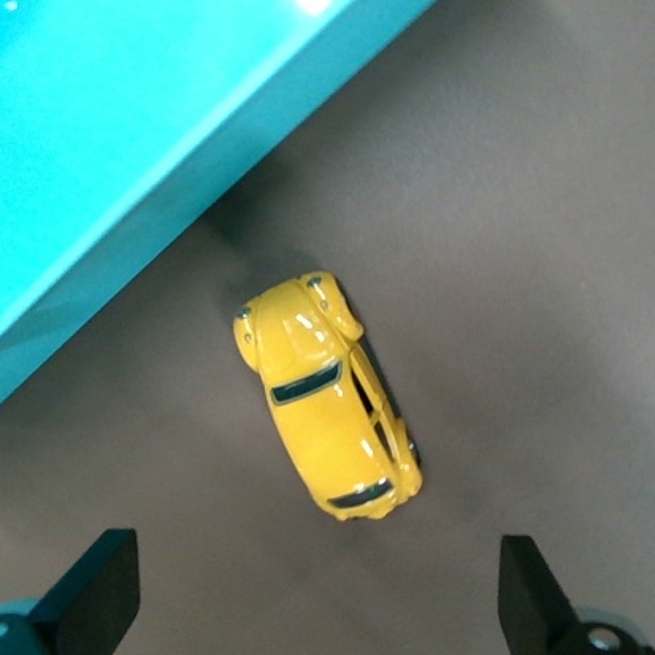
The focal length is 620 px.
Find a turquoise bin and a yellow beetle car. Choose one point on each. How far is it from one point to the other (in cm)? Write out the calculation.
Turquoise bin: pixel (30, 88), depth ≈ 24.8 cm
Yellow beetle car: pixel (298, 333), depth ≈ 23.8 cm
Gap across the image ≈ 14.9 cm
Depth gap = 24.8 - 23.8 = 1.0 cm
Straight-line distance = √(gap across the image² + depth gap²) = √(14.9² + 1.0²) = 14.9 cm
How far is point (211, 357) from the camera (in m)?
0.27
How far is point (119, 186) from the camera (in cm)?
25.4
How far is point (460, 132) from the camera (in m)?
0.24
